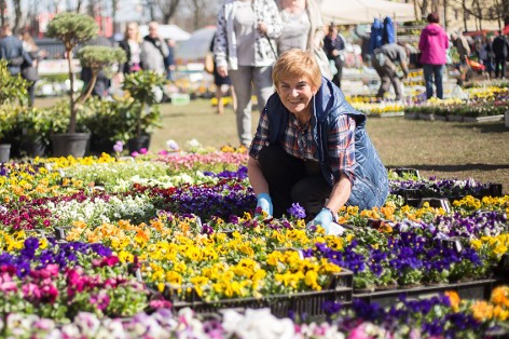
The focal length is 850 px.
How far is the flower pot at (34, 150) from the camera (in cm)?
1285.2
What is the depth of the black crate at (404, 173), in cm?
791.4
